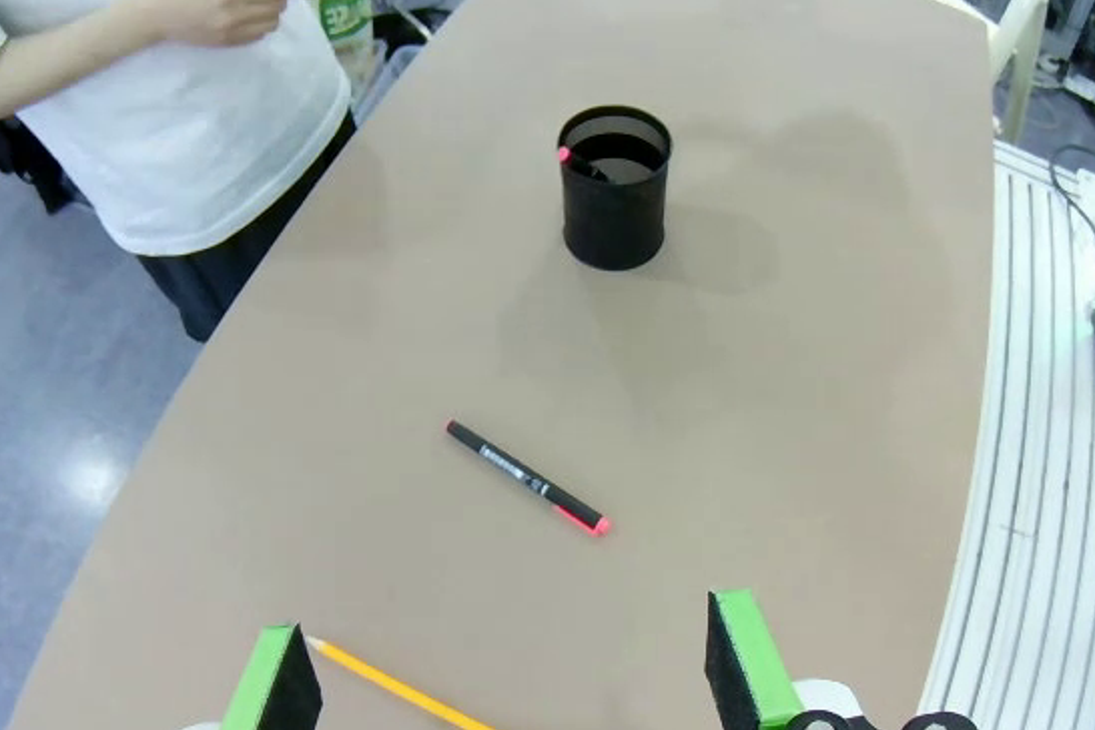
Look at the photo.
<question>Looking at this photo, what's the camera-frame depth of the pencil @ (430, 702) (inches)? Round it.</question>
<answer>Somewhere near 17 inches.</answer>
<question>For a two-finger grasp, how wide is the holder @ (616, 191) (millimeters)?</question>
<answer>Roughly 74 millimeters.</answer>
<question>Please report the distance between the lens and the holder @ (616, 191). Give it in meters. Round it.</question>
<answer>Its depth is about 0.48 meters.</answer>
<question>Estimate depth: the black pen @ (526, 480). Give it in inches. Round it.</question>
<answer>About 19 inches from the camera.</answer>
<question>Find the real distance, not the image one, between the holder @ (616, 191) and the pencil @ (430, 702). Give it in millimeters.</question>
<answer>That's roughly 363 millimeters.</answer>
